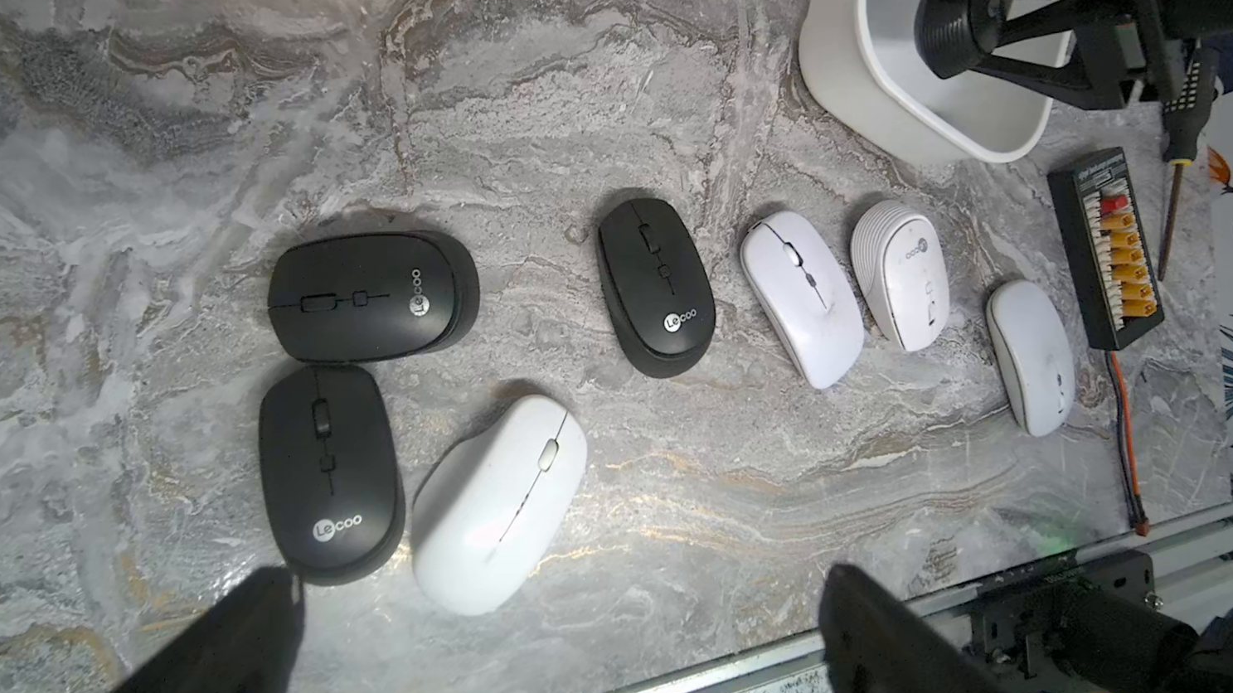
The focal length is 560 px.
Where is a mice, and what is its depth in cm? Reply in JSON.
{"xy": [654, 288], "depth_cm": 30.4}
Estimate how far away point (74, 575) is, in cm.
24.4
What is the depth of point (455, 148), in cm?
30.1
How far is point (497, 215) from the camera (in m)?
0.308
